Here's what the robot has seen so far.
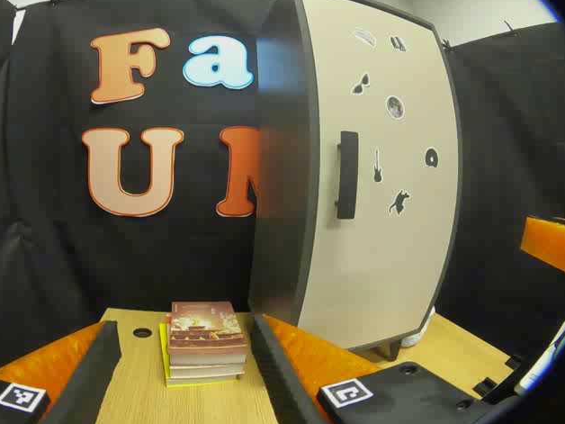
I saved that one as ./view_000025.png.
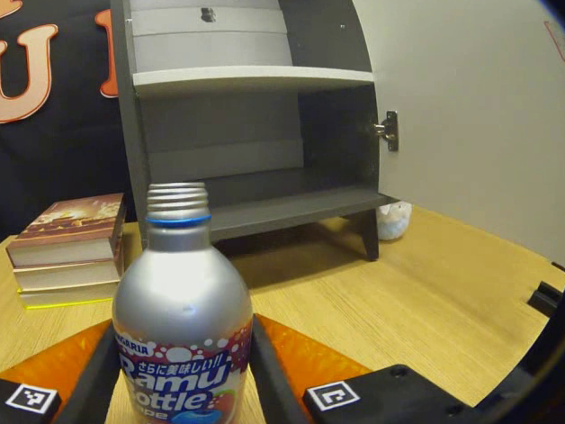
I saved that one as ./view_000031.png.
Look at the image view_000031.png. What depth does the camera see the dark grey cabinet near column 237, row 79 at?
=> about 317mm
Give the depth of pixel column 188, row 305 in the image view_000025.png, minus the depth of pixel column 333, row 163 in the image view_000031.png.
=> 191mm
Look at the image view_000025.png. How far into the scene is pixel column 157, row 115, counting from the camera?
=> about 815mm
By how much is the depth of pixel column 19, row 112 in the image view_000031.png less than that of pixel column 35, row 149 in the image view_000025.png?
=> 159mm
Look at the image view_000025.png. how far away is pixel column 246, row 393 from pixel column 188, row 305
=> about 344mm
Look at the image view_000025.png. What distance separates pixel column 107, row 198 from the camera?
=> about 797mm
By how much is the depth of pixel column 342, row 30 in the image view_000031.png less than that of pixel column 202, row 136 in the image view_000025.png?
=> 446mm
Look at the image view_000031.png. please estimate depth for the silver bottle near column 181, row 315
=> about 94mm
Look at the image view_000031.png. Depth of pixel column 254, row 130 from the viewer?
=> about 614mm
